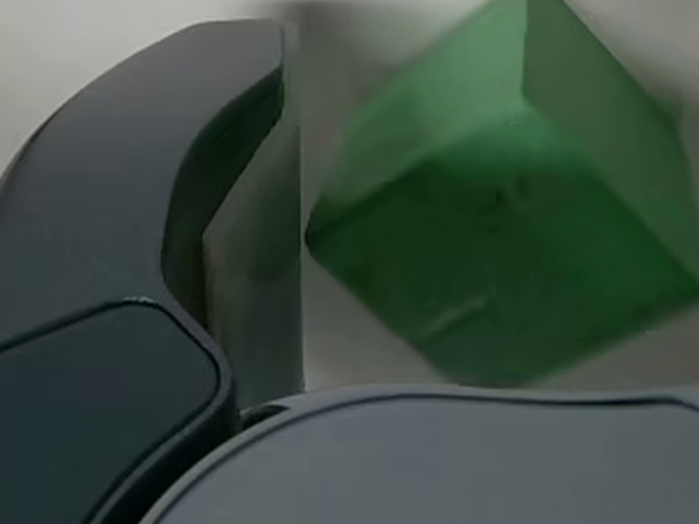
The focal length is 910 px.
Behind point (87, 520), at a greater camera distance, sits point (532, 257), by 2.0 in.
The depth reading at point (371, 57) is 5.8 in.
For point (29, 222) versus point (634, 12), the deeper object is point (634, 12).
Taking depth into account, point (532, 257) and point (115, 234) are 2.1 in apart.
